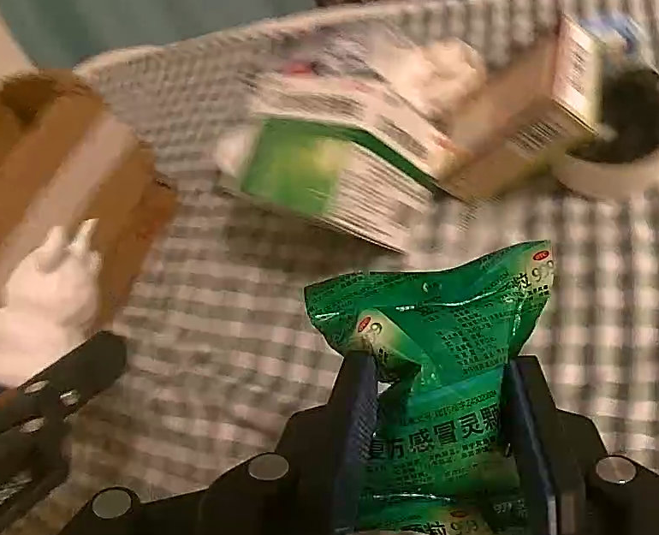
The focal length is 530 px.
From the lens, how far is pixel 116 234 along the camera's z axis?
36.4 cm

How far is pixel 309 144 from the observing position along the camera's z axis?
0.27 m

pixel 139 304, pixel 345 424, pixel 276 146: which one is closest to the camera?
pixel 345 424

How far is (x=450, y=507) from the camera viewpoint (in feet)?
0.34

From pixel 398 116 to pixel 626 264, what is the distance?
5.57 inches

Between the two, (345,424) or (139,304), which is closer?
(345,424)

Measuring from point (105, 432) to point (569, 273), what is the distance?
0.31m

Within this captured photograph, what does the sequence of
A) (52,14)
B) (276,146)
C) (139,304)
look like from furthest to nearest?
(52,14) → (139,304) → (276,146)

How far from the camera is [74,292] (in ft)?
0.60

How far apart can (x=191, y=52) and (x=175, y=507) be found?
1.797 feet

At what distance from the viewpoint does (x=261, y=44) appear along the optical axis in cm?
48.5

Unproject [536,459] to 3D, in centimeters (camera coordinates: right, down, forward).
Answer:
(3.2, 3.1, 7.6)

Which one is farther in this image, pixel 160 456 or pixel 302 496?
pixel 160 456

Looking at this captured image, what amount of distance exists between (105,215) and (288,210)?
163 millimetres

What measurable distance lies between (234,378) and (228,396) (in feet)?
0.04

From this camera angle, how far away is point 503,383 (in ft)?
0.34

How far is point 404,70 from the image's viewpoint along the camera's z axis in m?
0.33

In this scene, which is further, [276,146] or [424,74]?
[424,74]

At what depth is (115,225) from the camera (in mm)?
363

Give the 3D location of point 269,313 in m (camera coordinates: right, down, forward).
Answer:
(-0.037, 0.028, 0.318)

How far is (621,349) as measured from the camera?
21.7 cm

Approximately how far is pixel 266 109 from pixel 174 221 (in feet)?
0.51

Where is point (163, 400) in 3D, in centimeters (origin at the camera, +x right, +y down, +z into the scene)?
(-10.7, 8.3, 31.6)
